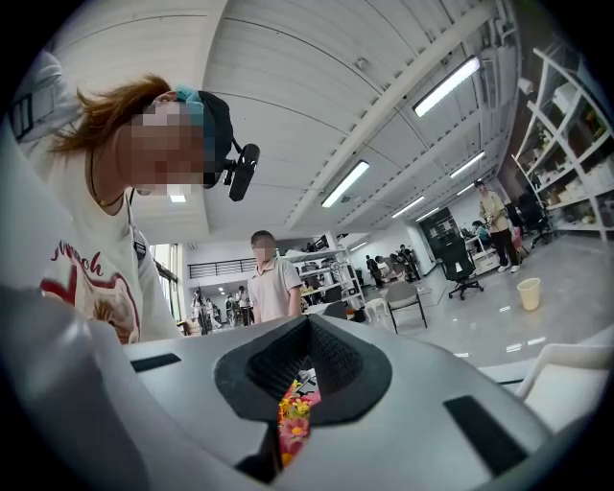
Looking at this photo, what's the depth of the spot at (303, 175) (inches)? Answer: It's about 96.3 inches away.
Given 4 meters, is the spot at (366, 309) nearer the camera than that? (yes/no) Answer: yes
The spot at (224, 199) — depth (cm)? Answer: I'd estimate 240.1 centimeters.
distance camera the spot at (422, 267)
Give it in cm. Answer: 420.3 centimeters or so.
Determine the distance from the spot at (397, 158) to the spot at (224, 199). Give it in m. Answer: That's roughly 3.581 meters.
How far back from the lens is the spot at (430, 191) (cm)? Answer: 406.4 centimeters or so.
